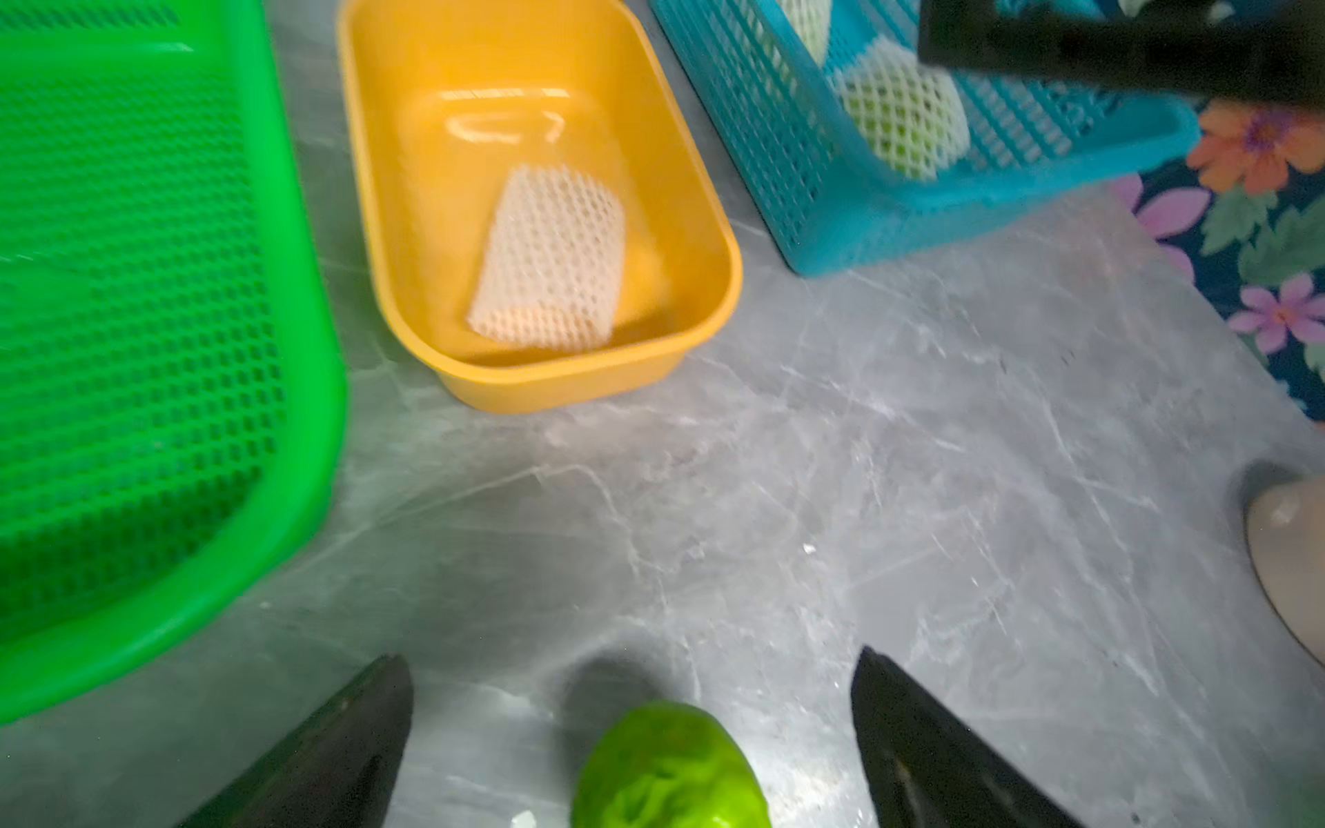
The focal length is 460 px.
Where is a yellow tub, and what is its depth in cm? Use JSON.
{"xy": [485, 87], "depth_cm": 31.1}
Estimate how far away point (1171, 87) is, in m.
0.068
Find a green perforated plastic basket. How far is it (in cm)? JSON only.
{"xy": [172, 377], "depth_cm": 21.1}
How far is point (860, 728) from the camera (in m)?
0.093
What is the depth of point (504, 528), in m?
0.218
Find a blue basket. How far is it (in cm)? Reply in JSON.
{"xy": [1056, 136], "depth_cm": 33.2}
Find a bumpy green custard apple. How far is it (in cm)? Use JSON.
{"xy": [669, 774], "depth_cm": 14.0}
